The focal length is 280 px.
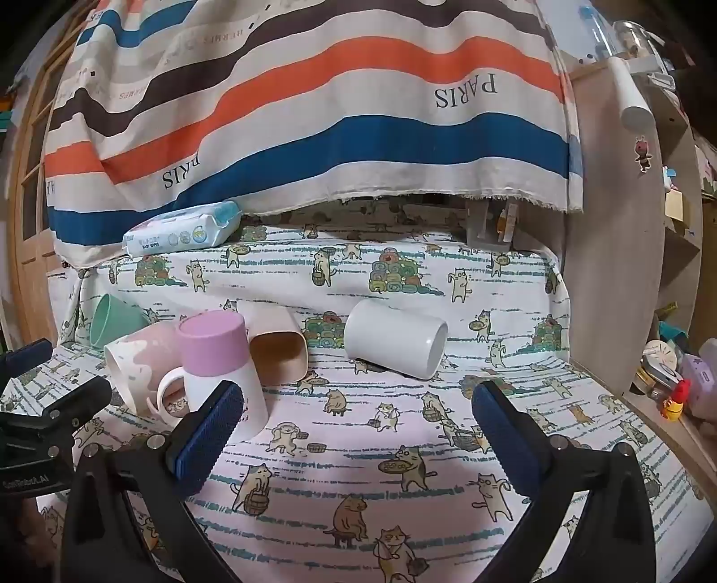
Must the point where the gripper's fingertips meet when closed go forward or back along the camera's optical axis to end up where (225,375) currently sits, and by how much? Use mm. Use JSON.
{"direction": "forward", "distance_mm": 68}

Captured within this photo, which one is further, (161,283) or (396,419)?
(161,283)

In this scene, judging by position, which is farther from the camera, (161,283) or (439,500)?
(161,283)

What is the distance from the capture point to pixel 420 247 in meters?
0.38

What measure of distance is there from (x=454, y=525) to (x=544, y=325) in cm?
40.1

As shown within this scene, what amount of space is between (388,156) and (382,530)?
1.251ft

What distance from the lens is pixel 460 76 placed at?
0.29 m

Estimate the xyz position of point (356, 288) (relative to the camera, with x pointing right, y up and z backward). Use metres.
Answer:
(-0.003, 0.019, -0.379)

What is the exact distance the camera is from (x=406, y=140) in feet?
1.04

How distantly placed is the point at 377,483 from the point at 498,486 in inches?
3.81

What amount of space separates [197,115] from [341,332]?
48.3cm

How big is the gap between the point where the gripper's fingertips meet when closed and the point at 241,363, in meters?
0.13

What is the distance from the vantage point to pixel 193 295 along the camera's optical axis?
0.37 metres

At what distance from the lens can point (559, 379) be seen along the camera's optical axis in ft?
0.98

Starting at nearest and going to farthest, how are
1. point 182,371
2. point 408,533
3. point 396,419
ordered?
point 408,533 < point 182,371 < point 396,419

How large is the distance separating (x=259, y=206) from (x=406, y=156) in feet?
0.83

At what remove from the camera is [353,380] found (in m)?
0.32

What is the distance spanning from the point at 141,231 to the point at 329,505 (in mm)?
465

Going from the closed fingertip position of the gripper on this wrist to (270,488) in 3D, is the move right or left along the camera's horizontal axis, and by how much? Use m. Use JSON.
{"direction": "left", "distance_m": 0.068}

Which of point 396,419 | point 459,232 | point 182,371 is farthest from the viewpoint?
point 459,232

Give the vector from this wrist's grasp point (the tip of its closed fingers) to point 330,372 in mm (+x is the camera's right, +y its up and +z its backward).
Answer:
(-37, -51, -208)

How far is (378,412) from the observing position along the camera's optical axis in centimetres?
26.6

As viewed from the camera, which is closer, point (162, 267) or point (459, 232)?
point (162, 267)

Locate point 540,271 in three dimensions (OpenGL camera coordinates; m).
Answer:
(0.306, 0.053, -0.390)

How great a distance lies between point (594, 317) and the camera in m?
0.30

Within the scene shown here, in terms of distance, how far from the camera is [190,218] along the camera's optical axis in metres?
0.35

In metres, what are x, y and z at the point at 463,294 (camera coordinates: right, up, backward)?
(0.155, 0.012, -0.389)
